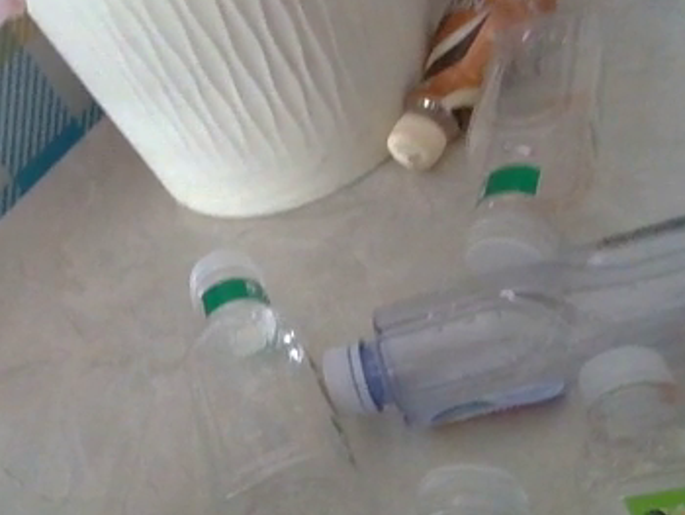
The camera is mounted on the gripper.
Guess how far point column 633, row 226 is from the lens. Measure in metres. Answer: 0.398 metres
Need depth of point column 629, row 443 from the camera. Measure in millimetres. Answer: 274 millimetres
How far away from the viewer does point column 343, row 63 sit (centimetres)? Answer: 43.8 centimetres
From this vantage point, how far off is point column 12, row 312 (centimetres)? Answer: 52.8 centimetres
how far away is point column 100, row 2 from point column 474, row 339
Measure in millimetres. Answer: 249 millimetres
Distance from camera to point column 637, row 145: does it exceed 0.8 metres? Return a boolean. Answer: False
